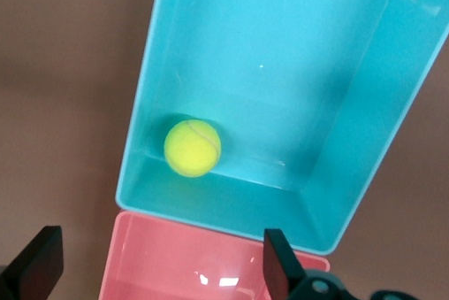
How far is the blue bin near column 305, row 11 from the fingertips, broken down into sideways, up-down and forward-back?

right by 145 mm, up by 145 mm, forward by 239 mm

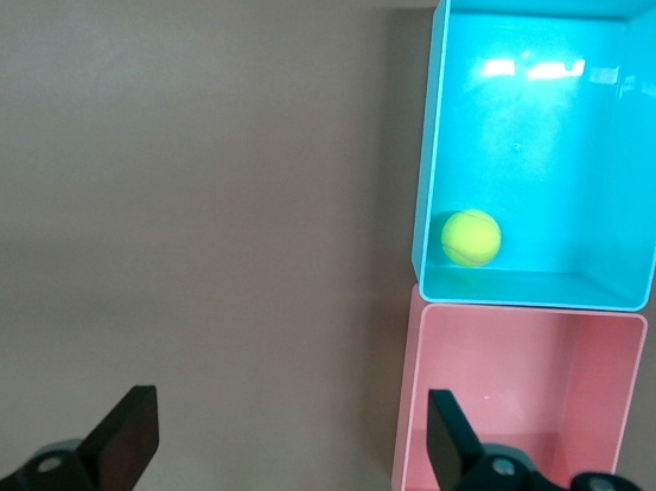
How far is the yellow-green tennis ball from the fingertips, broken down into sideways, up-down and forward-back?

right by 171 mm, up by 15 mm, forward by 340 mm

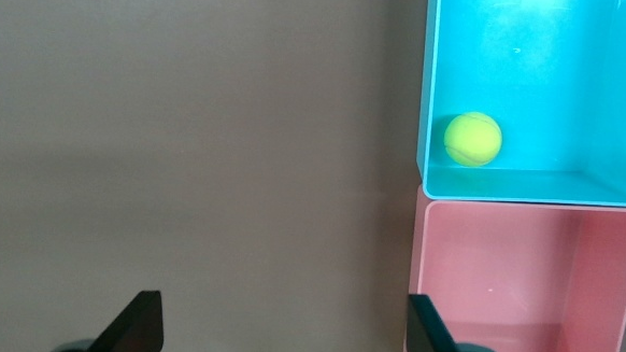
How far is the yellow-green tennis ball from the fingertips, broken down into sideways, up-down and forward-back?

right by 198 mm, up by 43 mm, forward by 322 mm

